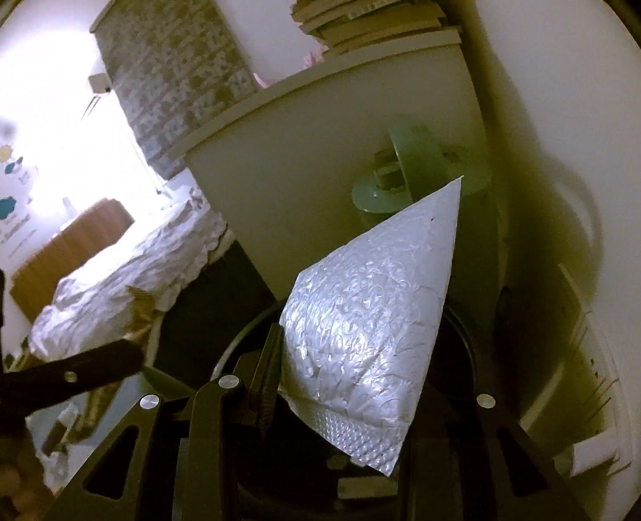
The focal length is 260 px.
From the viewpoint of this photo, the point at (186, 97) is 1.45 m away.
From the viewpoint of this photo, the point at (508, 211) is 0.38 m away.
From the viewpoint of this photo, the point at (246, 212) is 0.53 m away.
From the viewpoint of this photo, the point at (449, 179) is 0.21 m away.
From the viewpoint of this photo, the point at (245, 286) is 0.94 m away.
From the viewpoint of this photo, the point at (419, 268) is 0.07 m away.
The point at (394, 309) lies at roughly 0.07 m from the camera.
